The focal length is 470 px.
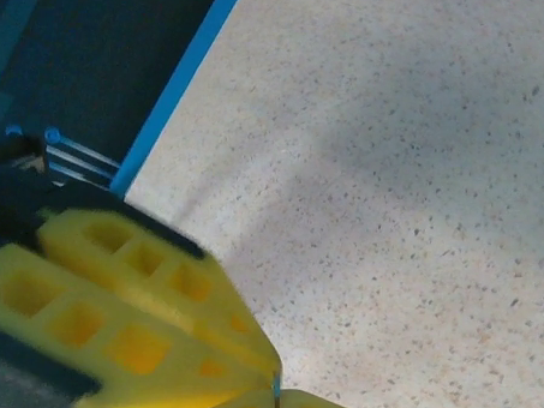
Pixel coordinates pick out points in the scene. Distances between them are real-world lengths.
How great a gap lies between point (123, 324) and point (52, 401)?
0.019 meters

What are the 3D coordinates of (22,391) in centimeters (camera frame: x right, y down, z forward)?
(-4.1, 3.1, 7.4)

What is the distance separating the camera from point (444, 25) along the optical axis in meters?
0.341

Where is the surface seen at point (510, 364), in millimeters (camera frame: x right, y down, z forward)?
(121, 81, 230)

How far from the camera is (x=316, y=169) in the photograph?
377mm

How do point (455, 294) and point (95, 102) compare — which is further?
point (95, 102)

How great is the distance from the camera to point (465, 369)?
0.800ft

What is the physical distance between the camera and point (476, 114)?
0.974ft

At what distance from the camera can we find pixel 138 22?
0.608 metres

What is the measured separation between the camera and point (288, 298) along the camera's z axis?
347 mm

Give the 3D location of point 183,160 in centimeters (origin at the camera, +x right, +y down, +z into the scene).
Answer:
(-9.9, -4.8, 52.7)

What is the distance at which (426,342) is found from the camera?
0.865 ft

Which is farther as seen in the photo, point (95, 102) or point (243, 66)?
point (95, 102)

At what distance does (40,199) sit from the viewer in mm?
111

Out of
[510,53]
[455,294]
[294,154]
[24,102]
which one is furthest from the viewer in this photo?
[24,102]

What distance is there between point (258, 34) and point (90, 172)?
0.305 metres

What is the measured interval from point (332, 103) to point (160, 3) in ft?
1.111

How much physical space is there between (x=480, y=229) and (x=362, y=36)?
0.206 metres

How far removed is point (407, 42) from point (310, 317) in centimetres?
21.6

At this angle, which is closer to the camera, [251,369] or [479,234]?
[251,369]

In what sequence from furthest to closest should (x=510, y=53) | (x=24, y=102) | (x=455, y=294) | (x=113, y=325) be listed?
(x=24, y=102) > (x=510, y=53) > (x=455, y=294) > (x=113, y=325)

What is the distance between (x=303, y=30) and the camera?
0.458 m
